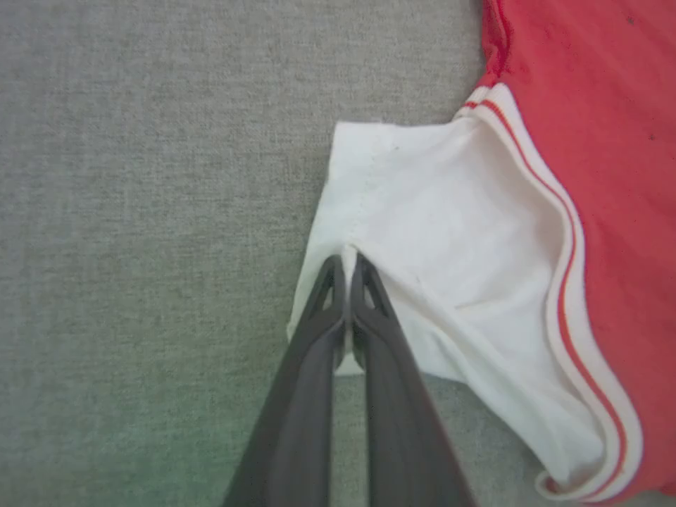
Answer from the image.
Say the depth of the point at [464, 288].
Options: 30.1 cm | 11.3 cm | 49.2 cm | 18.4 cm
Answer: 11.3 cm
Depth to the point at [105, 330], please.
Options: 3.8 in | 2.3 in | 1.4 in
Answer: 3.8 in
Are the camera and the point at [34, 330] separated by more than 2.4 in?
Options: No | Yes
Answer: Yes
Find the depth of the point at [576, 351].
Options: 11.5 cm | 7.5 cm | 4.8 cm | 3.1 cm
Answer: 11.5 cm
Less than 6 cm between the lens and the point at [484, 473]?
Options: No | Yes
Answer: No
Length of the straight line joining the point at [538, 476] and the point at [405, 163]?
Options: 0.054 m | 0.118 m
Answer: 0.118 m
